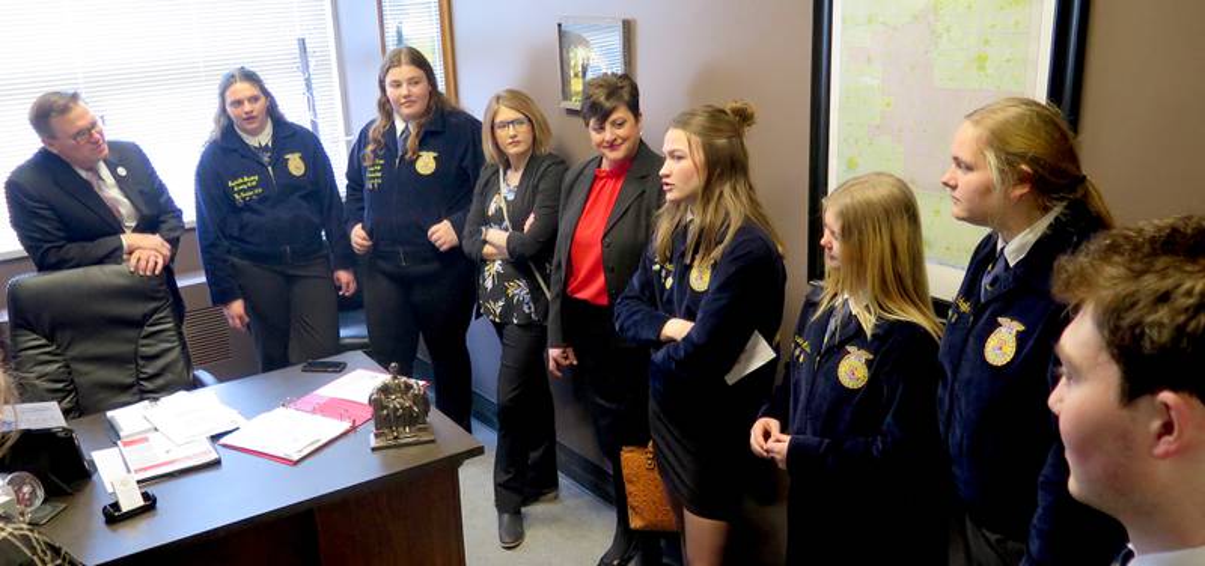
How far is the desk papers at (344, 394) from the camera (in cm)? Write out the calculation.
Endpoints: (285, 405), (389, 376)
Actual size ≈ 27.8 cm
Apparent size = √((389 - 285)² + (405 - 376)²) = 108 px
Focal length ≈ 890 px
Depth = focal length · actual size / apparent size = 890 · 27.8 / 108 = 229.1 cm
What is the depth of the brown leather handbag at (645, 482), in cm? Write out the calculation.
Endpoints: (643, 446), (654, 532)
Actual size ≈ 25.1 cm
Apparent size = √((654 - 643)² + (532 - 446)²) = 87 px
Depth = focal length · actual size / apparent size = 890 · 25.1 / 87 = 256.8 cm
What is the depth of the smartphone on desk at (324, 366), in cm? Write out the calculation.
Endpoints: (301, 365), (347, 366)
Actual size ≈ 13.0 cm
Apparent size = √((347 - 301)² + (366 - 365)²) = 46 px
Depth = focal length · actual size / apparent size = 890 · 13.0 / 46 = 251.5 cm
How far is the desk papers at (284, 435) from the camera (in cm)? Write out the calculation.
Endpoints: (217, 443), (352, 426)
Actual size ≈ 32.0 cm
Apparent size = √((352 - 217)² + (443 - 426)²) = 136 px
Depth = focal length · actual size / apparent size = 890 · 32.0 / 136 = 209.4 cm
